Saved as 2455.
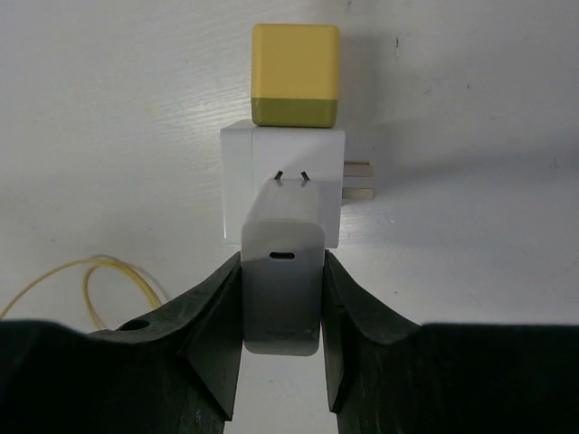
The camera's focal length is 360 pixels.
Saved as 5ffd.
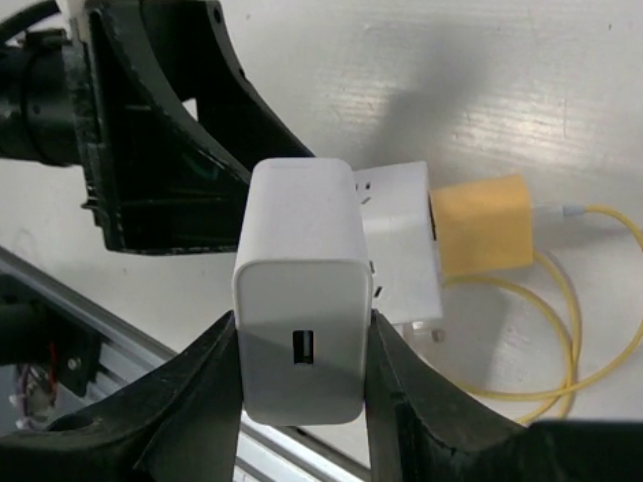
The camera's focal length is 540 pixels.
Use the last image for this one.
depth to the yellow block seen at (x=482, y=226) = 260 millimeters.
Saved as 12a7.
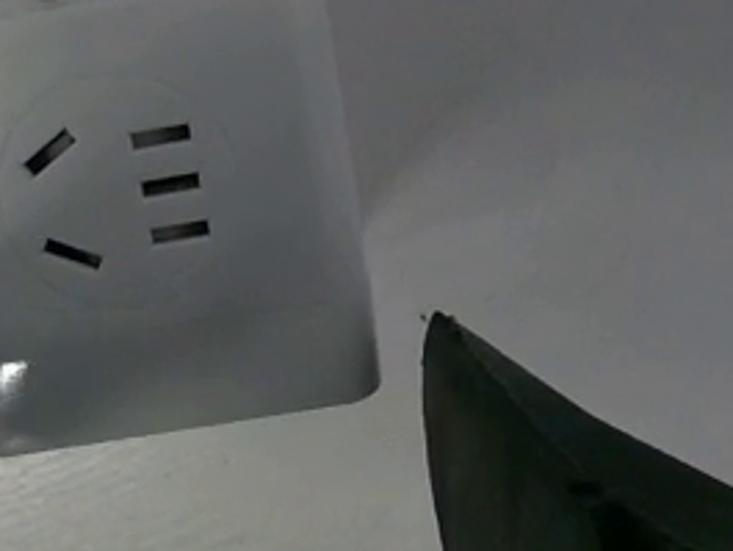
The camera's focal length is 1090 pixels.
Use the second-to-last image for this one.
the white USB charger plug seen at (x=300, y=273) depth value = 117 millimeters.
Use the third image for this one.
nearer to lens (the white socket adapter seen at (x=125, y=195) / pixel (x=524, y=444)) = Pixel (x=524, y=444).
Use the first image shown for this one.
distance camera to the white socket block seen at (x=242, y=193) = 171 millimeters.
